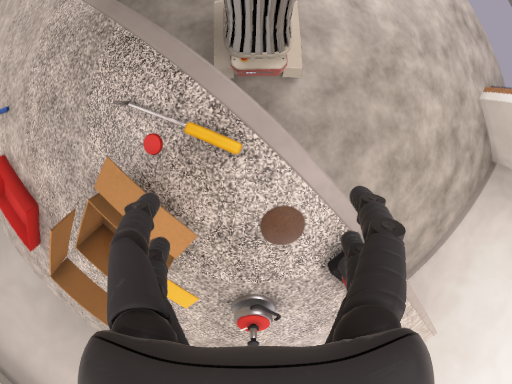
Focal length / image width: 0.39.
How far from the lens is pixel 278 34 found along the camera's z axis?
0.647 m

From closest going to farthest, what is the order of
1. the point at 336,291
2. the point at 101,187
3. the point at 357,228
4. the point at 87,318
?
the point at 101,187
the point at 357,228
the point at 336,291
the point at 87,318

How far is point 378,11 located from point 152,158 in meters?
1.737

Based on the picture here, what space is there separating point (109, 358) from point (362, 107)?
4.693 feet

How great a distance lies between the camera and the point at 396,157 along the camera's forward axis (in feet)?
3.986

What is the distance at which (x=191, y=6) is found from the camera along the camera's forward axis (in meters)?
0.834

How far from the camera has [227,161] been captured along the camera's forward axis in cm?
29.9

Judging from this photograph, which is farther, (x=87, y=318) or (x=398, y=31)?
(x=398, y=31)

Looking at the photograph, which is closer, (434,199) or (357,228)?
(357,228)

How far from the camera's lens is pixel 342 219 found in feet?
1.106

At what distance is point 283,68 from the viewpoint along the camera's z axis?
2.730 feet

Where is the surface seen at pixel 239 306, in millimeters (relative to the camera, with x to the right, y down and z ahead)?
(-39, 268, 409)

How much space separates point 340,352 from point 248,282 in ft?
1.316

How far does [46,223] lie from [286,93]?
129.3 centimetres

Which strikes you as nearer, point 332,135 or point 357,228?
point 357,228

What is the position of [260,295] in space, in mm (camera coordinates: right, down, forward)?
(10, 235, 406)

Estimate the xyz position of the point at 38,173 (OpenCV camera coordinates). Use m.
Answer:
(-0.580, -0.049, 0.292)

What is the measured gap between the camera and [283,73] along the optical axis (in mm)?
942

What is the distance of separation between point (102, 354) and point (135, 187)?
22.3cm

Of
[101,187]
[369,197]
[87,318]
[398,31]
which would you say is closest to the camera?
[369,197]

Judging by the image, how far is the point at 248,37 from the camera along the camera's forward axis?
663 mm

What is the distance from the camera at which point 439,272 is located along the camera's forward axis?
1.326 metres

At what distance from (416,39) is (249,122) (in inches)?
70.77
